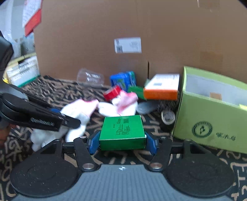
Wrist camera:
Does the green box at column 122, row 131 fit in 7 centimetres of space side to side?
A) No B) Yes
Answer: B
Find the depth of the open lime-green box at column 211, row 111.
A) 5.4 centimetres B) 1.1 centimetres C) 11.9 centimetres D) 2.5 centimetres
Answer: C
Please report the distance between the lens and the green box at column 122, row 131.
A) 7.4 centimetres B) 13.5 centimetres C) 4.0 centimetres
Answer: B
